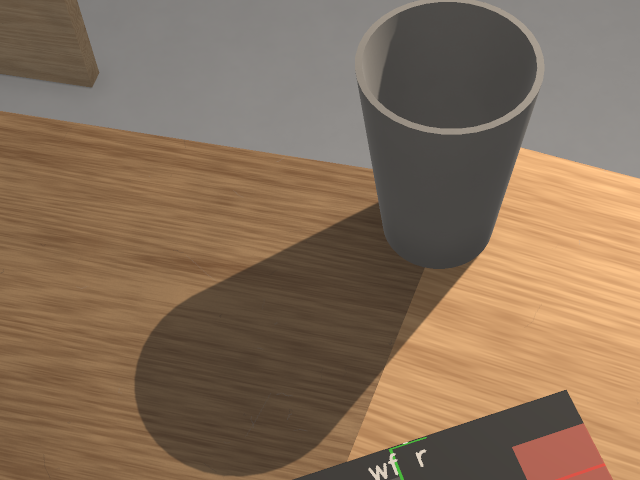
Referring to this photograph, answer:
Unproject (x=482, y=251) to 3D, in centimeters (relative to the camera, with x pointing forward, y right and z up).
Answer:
(53.3, 8.0, -0.6)

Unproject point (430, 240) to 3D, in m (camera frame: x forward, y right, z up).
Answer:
(0.504, 0.051, 0.000)

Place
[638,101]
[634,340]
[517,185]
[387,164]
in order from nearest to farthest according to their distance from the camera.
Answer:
[387,164] < [634,340] < [517,185] < [638,101]

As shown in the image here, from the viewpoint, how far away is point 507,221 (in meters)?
0.54

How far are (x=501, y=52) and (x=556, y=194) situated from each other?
0.337ft

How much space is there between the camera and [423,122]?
1.716ft

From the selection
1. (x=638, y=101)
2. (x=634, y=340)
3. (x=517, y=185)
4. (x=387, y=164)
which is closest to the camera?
(x=387, y=164)

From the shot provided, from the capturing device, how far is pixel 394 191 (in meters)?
0.48

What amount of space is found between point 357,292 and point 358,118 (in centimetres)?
119.4

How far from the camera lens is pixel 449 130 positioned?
42.9cm

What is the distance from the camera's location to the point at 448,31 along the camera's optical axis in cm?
48.2

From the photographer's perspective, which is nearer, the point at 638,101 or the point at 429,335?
the point at 429,335

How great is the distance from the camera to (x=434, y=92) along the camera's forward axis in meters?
0.51

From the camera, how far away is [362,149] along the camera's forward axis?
1660 millimetres

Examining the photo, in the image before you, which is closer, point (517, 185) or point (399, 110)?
point (399, 110)

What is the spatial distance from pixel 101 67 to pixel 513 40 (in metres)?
1.41

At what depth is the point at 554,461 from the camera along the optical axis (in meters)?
0.42

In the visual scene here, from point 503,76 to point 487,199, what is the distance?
2.19 inches

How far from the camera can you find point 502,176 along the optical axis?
47.3 centimetres

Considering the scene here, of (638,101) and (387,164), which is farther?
(638,101)

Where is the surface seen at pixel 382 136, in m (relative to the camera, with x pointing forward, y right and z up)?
(0.451, 0.026, 0.043)

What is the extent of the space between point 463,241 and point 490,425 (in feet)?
0.34

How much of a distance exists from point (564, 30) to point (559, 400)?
143.8 centimetres
